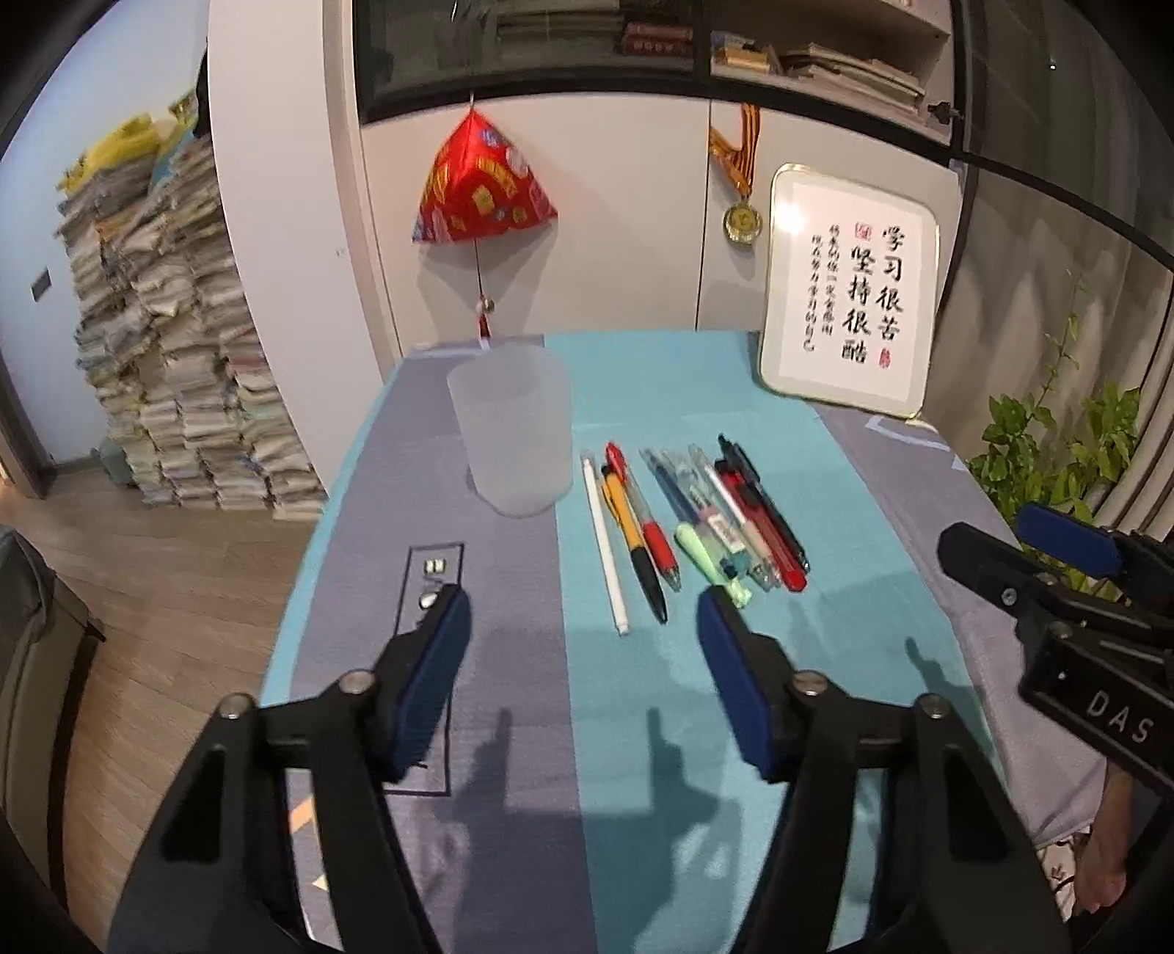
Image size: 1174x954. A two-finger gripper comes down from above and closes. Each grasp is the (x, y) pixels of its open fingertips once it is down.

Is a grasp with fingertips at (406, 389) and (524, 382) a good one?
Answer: No

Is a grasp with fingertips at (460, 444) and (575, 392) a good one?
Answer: Yes

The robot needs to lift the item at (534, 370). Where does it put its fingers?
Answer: [[445, 420], [580, 401]]

